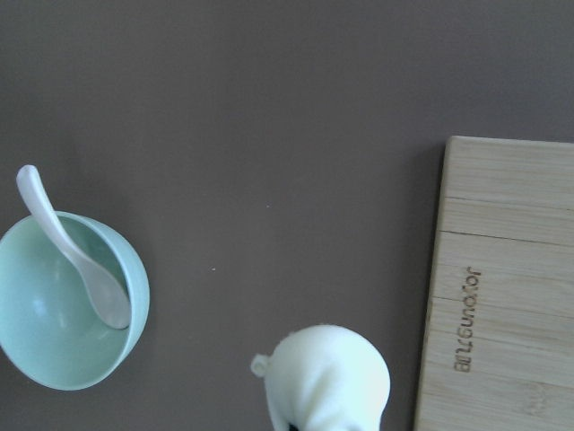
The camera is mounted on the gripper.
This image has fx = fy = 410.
Q1. how far away is pixel [278, 304] from the camera in this shot
Give it in centimetres. Tell me briefly.
A1. Somewhere near 32.3 centimeters.

Q2. how far away is pixel [160, 130] from the camera in this shot
Give it in centimetres. Tell me briefly.
A2. Somewhere near 34.2 centimeters.

Q3. how far away is pixel [454, 101] from the camera in this shot
Give it in centimetres. Tell me briefly.
A3. Somewhere near 28.5 centimeters.

Q4. how far away is pixel [227, 372] from the camera in this shot
Give it in centimetres. Tell me briefly.
A4. Somewhere near 33.7 centimeters.

